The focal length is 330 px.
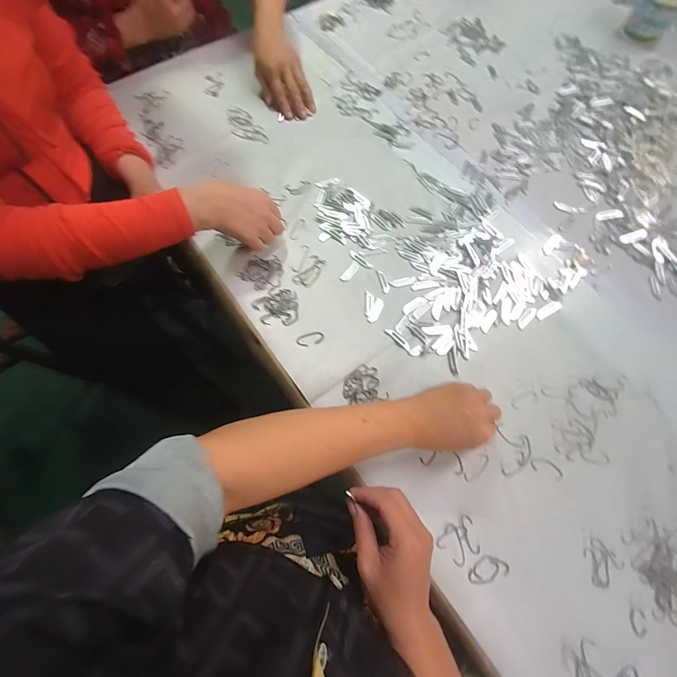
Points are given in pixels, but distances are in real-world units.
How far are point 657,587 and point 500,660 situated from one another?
19.6cm

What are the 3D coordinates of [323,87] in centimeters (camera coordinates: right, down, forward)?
(-2.9, -49.2, 65.5)

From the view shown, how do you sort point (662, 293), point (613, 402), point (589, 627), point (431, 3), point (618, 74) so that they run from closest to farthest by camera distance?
point (589, 627) < point (613, 402) < point (662, 293) < point (618, 74) < point (431, 3)

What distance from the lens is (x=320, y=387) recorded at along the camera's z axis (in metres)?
0.444

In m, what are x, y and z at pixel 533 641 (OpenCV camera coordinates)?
(0.207, 0.320, 0.354)

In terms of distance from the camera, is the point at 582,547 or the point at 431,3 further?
the point at 431,3

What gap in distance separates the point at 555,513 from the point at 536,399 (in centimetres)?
13.5

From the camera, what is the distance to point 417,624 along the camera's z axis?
0.923 ft

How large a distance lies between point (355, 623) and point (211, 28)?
1125 mm

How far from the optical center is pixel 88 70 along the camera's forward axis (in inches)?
19.58

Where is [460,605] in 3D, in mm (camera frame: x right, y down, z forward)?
(132, 289, 362)

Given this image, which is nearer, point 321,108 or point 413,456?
point 413,456

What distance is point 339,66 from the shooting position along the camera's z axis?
67.8cm

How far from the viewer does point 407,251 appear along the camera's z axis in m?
0.522

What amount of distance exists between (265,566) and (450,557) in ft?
0.743

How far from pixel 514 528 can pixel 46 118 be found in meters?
0.786

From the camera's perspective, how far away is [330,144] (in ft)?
1.997

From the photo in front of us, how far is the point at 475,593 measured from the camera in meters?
0.367

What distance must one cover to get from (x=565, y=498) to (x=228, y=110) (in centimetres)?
81.5

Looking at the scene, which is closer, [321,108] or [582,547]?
[582,547]

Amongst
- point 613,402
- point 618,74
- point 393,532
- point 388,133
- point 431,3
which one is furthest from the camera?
point 431,3

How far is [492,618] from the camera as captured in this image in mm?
359

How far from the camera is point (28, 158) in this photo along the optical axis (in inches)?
15.87
